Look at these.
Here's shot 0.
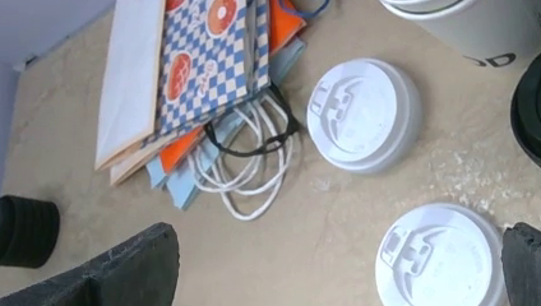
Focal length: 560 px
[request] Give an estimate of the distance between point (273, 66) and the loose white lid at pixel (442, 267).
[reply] About 265mm
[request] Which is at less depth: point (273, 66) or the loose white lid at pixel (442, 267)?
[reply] The loose white lid at pixel (442, 267)
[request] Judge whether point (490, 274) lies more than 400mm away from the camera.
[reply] No
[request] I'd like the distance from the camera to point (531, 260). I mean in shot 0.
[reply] About 119mm
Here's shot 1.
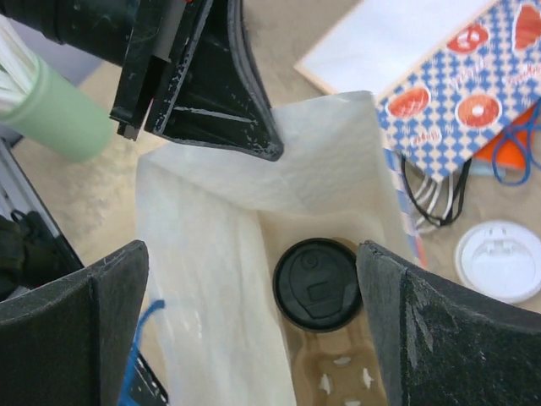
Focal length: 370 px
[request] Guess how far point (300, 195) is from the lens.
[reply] About 299mm
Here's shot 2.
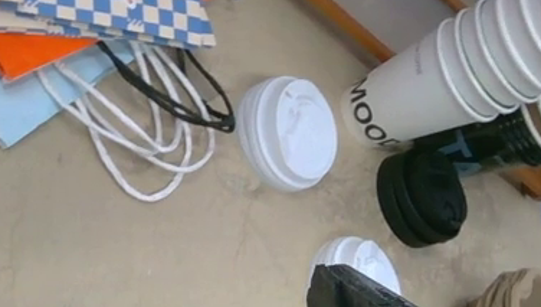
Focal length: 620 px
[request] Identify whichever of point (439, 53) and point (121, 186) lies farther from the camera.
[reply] Point (439, 53)
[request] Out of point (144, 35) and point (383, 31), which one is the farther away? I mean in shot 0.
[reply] Point (144, 35)
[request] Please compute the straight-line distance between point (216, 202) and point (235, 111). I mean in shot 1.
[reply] About 105mm
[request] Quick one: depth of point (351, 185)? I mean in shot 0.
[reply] About 438mm
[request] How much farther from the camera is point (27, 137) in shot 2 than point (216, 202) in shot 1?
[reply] 57mm
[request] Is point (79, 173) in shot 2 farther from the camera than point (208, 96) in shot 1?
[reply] Yes
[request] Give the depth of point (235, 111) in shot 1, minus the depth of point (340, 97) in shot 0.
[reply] -225mm
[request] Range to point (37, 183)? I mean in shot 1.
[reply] About 609mm
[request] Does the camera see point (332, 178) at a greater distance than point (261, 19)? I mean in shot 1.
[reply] No
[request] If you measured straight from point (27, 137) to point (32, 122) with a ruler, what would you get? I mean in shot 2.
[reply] About 10mm
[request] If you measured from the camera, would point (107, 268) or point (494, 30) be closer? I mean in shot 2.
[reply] Point (107, 268)
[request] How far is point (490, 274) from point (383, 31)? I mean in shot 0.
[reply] About 227mm
